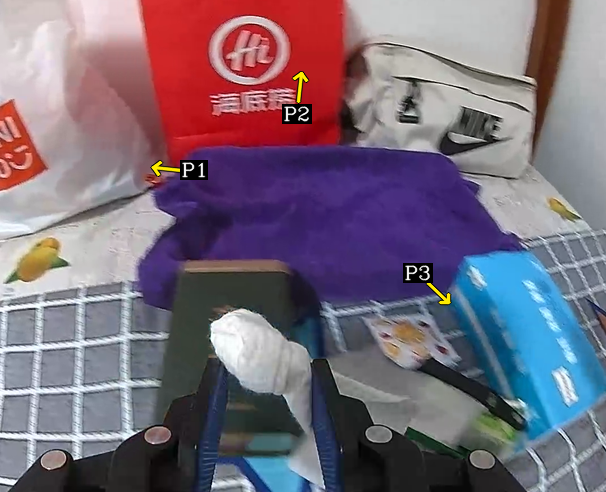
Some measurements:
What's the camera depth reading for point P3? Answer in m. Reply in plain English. Estimated at 0.298 m.
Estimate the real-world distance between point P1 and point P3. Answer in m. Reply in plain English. Looks like 0.377 m.
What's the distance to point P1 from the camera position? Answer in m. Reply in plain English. It's roughly 0.414 m from the lens.
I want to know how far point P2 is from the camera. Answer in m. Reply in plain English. It's roughly 0.377 m from the lens.
